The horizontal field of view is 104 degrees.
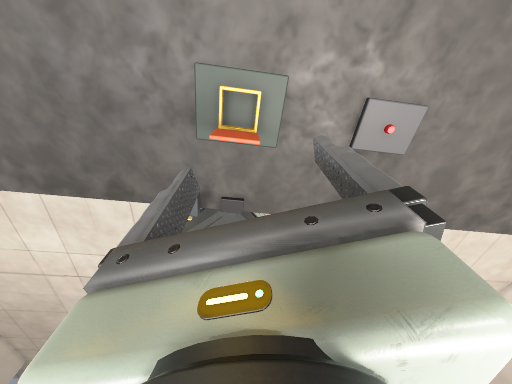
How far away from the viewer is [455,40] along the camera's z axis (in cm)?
31.0

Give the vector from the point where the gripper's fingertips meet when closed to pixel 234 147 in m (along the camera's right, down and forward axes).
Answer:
(-0.039, -0.061, 0.203)

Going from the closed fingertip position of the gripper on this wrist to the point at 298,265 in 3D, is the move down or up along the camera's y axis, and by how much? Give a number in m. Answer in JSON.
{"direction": "down", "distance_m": 0.044}

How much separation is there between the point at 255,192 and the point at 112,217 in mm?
1537

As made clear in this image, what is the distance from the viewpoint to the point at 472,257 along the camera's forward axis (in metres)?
1.827

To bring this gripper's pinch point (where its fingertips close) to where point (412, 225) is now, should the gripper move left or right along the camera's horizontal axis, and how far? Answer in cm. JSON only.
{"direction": "right", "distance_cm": 4.7}

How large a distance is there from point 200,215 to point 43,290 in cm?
198.4

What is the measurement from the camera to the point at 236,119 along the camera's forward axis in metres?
0.352

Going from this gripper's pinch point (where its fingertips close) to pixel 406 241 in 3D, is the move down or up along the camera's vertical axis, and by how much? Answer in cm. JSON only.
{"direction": "down", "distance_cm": 3.7}

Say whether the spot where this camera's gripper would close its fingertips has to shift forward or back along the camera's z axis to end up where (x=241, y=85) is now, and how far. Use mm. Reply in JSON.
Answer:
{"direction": "forward", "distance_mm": 142}

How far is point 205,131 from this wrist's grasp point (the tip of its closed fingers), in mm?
215

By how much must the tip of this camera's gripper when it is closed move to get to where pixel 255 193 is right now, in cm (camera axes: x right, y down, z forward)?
(0.1, 2.8, 25.6)

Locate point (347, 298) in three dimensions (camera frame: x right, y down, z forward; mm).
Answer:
(20, 23, 44)

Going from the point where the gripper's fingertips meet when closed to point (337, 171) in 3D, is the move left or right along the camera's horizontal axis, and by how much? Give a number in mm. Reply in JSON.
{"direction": "right", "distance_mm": 53}

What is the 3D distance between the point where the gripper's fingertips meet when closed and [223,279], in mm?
137

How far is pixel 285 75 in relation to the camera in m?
0.321

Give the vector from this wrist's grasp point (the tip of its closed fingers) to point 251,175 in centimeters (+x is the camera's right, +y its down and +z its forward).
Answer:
(-0.7, -1.0, 23.4)

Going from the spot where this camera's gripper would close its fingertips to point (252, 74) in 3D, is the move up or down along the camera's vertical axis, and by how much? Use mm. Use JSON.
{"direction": "up", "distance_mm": 161}

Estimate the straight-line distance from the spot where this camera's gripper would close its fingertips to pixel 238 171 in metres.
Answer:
0.232

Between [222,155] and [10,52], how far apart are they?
0.349m
